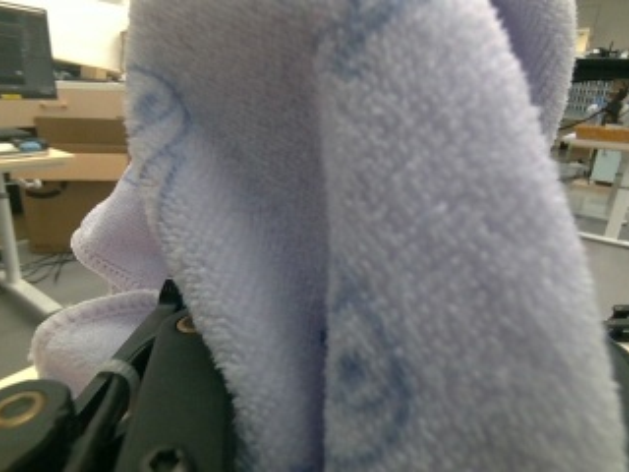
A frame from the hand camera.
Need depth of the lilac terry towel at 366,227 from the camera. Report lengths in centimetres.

about 5.7 centimetres

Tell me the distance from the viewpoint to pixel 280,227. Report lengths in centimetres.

about 7.5 centimetres

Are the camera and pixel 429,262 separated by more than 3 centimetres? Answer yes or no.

yes

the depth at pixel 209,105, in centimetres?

about 7.4 centimetres

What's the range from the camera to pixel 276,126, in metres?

about 0.071 metres

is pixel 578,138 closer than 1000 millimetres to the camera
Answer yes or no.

no

